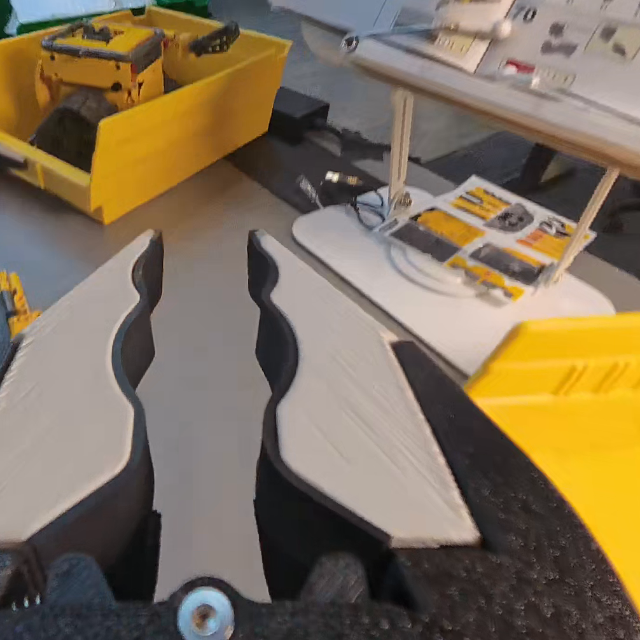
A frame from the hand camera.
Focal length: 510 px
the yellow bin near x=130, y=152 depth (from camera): 39 centimeters
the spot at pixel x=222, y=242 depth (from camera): 43 centimeters
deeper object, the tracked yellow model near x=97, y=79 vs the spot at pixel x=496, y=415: The tracked yellow model near x=97, y=79
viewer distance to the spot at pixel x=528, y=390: 29 centimeters
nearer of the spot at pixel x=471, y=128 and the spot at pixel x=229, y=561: The spot at pixel x=229, y=561
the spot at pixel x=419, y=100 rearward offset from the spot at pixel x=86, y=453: 254 centimeters
